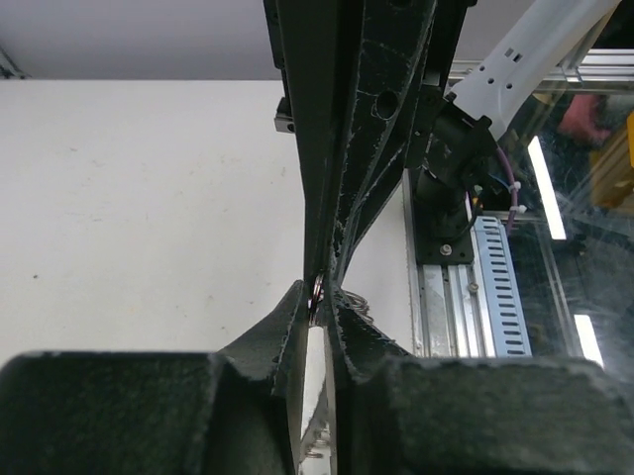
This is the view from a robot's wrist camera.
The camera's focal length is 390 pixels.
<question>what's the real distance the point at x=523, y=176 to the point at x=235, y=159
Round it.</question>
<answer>About 41cm</answer>
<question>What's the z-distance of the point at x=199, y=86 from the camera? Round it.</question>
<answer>About 66cm</answer>
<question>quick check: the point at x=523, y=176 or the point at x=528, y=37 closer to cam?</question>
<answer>The point at x=528, y=37</answer>
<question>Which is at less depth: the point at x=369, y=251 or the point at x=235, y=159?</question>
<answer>The point at x=369, y=251</answer>
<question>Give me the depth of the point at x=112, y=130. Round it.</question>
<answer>About 61cm</answer>
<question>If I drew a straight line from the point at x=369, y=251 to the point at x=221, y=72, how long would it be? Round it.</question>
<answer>About 46cm</answer>
